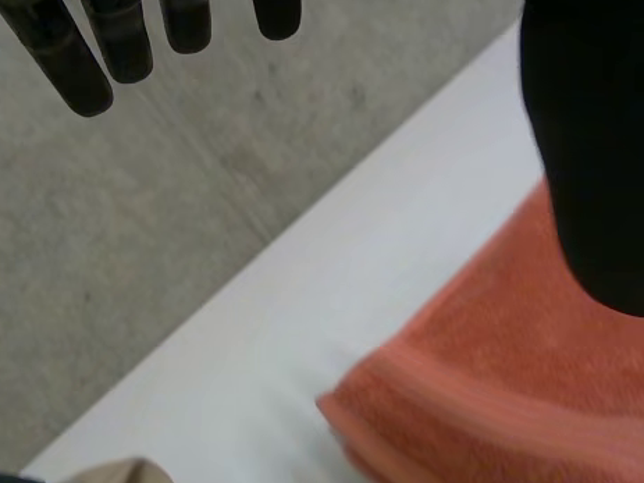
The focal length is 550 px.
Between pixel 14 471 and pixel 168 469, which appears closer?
pixel 168 469

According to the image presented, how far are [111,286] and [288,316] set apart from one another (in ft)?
0.77

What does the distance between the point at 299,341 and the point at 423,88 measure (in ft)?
1.53

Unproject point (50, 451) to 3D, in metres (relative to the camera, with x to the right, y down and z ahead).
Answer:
(-0.300, 0.233, 0.586)

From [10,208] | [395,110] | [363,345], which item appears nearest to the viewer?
[363,345]

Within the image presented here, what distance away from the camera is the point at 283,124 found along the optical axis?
68.7 cm

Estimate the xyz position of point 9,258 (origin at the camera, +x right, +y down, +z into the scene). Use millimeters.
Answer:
(-331, 18, 557)

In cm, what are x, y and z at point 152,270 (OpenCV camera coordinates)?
(-20.0, 3.4, 63.3)

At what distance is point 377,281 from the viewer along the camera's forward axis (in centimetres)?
47.0

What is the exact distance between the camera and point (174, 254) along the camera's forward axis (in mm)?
643

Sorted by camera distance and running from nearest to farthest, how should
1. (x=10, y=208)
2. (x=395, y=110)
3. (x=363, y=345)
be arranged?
(x=363, y=345), (x=10, y=208), (x=395, y=110)

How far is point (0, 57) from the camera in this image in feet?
1.74

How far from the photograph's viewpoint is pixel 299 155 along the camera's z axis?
0.70 metres

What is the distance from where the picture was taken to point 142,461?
0.933 ft

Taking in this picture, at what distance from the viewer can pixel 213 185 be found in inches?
25.77

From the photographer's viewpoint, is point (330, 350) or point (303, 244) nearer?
point (330, 350)

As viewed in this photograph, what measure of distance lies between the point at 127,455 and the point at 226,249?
27.5 centimetres

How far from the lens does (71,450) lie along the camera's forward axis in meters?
0.55

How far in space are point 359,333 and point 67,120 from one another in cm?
39.0

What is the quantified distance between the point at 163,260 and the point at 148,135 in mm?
146

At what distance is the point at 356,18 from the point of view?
0.72 m

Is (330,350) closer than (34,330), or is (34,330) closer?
(330,350)

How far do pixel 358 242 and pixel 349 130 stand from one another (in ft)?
0.77
